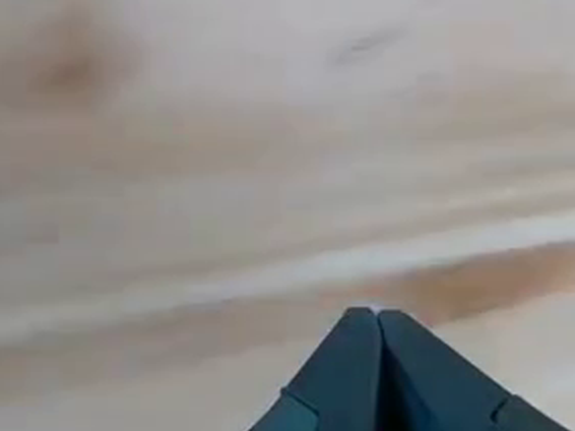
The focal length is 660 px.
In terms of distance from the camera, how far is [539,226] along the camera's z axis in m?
0.166

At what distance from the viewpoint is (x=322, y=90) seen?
14.1cm

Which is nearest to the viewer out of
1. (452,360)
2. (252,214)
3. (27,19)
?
(452,360)

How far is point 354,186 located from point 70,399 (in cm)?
7.6

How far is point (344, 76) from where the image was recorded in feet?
0.463

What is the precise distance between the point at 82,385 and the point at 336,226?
64 millimetres

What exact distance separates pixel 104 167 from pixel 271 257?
0.130 feet

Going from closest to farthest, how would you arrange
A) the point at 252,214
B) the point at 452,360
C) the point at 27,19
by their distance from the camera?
the point at 452,360, the point at 27,19, the point at 252,214

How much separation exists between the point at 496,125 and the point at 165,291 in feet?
0.282

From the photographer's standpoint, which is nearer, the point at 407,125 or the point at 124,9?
the point at 124,9

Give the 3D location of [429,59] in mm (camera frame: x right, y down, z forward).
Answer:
(32, -35, 146)

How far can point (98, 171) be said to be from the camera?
0.428 feet

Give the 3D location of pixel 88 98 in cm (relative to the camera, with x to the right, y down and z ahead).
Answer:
(-3.7, -2.2, 12.7)

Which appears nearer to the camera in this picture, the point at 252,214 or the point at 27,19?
the point at 27,19

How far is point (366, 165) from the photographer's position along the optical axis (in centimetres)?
14.7

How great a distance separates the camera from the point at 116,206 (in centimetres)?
13.3

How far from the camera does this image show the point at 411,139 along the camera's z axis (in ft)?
0.490

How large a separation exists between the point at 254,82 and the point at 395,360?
2.83 inches

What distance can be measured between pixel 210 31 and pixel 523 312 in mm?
106

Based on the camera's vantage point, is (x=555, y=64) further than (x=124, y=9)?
Yes

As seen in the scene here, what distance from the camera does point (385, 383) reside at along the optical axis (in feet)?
0.274

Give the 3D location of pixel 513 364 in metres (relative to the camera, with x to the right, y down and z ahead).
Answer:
(0.061, 0.040, 0.173)

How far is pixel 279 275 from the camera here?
0.147 metres
